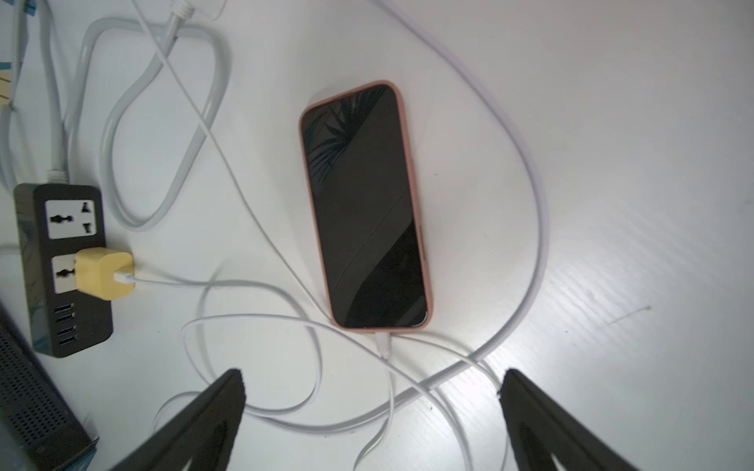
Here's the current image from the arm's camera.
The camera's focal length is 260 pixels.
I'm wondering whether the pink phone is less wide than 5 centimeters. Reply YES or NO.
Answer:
NO
